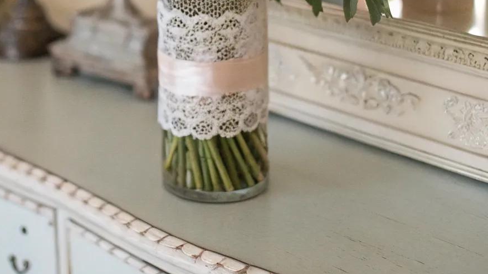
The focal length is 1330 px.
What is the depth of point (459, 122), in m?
1.087
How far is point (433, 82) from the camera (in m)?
1.100
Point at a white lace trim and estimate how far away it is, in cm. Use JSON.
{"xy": [211, 42], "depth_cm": 103.7}
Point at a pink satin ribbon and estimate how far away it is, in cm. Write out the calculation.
Position in the image: (211, 75)
Edge pixels: (159, 77), (267, 74)
Size in the image = sqrt((267 - 159)^2 + (77 - 74)^2) = 108 px
Physical size ≈ 8.6 cm
Depth = focal length * physical size / size in the image = 1330 * 8.6 / 108 = 105.9 cm
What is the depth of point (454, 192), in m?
1.077
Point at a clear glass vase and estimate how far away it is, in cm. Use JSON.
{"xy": [213, 89], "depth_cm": 104.2}
